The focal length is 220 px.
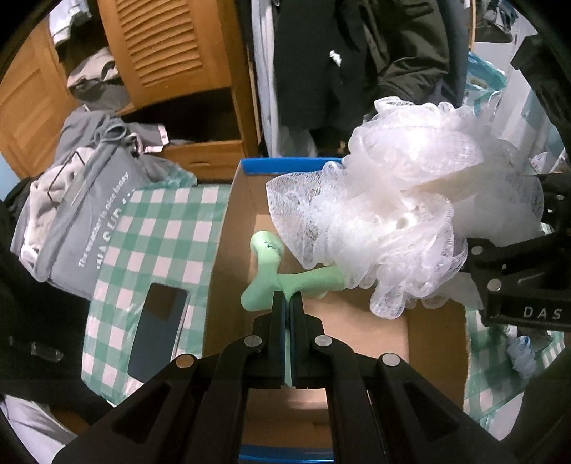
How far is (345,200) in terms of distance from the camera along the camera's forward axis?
108 mm

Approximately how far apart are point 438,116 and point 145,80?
764 millimetres

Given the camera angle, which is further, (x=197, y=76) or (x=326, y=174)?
(x=197, y=76)

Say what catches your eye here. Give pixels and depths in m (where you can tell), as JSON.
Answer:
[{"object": "green foam toy", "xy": [266, 275], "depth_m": 0.132}, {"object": "checked cloth", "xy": [161, 232], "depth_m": 0.340}, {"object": "grey bag", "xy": [82, 214]}, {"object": "dark phone", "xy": [159, 321], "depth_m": 0.264}, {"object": "white mesh bath pouf", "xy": [403, 214]}, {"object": "cardboard box", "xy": [228, 250], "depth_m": 0.218}]

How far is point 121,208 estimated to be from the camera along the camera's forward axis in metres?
0.37

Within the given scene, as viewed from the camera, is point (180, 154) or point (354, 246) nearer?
point (354, 246)

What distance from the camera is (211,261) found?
31.4 centimetres

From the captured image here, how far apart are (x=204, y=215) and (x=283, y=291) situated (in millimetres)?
273

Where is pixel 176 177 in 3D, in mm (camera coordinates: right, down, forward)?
(-291, -170, 522)

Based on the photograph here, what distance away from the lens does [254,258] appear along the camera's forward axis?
30.6 cm

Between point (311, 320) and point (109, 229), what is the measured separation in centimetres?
44.9

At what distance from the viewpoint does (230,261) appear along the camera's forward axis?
0.723 feet

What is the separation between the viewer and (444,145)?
77mm

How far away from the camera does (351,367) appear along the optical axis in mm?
61

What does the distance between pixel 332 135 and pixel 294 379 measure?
85.1 cm

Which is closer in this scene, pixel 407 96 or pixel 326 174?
pixel 326 174

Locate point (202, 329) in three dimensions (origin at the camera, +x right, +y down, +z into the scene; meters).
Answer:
(-0.111, 0.121, 0.265)

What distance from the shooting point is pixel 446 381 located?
134 mm
